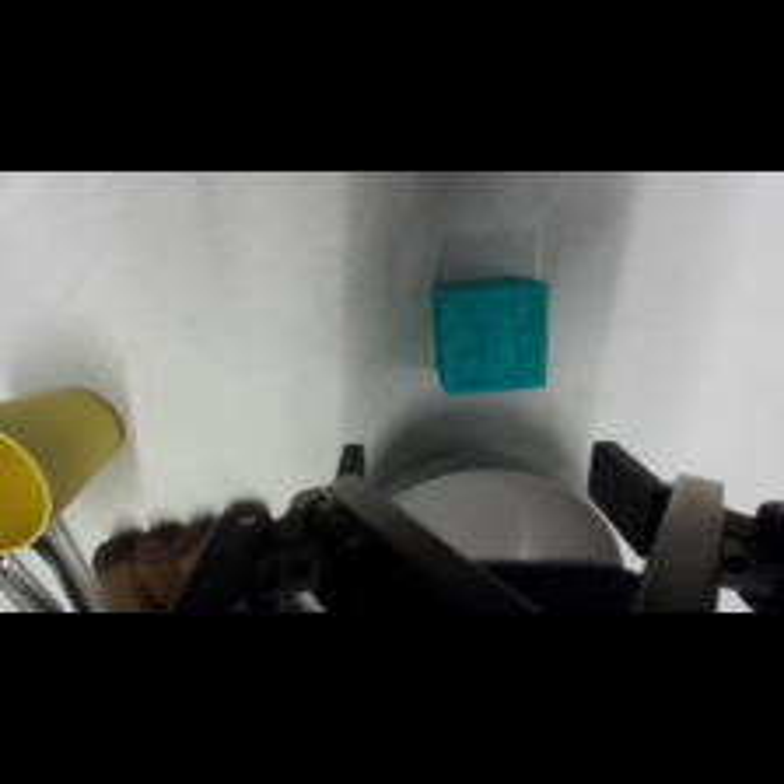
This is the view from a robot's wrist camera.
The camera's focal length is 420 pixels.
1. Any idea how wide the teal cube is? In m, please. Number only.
0.055
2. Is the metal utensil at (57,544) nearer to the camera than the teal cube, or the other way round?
teal cube
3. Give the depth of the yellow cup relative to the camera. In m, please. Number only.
0.226
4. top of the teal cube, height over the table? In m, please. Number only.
0.050
